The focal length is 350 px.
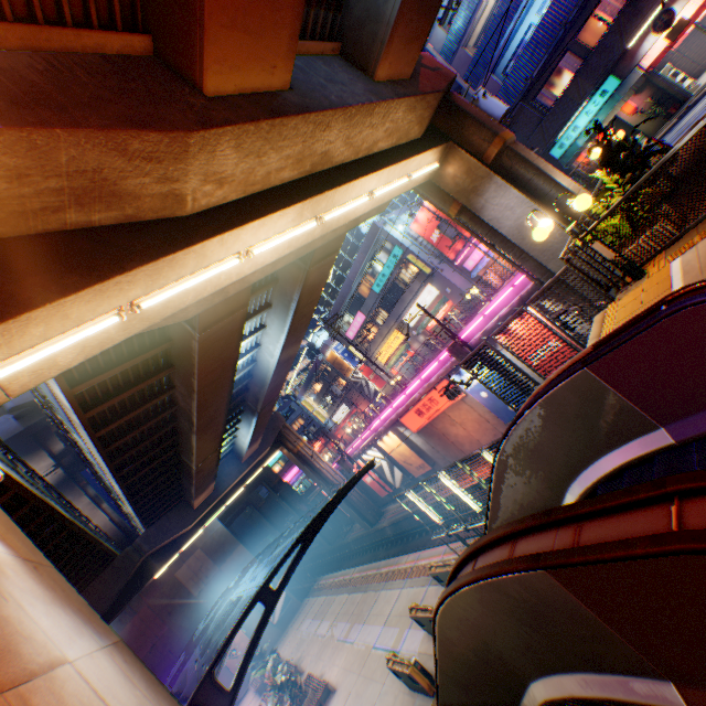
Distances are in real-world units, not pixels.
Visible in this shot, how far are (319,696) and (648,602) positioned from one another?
930 inches

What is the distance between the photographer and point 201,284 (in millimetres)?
6816

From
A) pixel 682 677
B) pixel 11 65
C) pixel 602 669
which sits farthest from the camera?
pixel 11 65

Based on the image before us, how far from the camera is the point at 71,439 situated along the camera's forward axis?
1742 centimetres

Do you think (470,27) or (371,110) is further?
(470,27)

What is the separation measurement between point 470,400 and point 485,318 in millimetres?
6113

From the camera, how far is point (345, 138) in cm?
855

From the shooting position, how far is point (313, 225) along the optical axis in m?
8.60

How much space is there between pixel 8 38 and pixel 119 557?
32.3m

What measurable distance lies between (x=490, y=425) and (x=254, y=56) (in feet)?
73.4

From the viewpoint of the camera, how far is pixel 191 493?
27484 mm

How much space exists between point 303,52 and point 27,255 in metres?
7.70

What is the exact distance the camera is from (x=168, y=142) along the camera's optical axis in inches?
201

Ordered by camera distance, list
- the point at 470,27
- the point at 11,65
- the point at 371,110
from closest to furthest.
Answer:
the point at 11,65, the point at 371,110, the point at 470,27

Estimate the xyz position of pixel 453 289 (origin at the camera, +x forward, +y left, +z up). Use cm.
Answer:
(3150, -901, 566)

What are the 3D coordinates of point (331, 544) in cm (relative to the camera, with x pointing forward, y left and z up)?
(4662, 284, -2528)

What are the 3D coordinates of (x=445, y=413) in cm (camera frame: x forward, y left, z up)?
(2486, -649, -423)

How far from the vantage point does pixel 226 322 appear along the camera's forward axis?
11992mm

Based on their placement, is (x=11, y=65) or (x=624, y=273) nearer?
(x=11, y=65)

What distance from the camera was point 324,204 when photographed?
8.61 metres

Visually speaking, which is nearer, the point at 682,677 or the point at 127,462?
the point at 682,677

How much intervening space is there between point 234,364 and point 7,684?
531 inches

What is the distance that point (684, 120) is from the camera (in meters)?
16.5
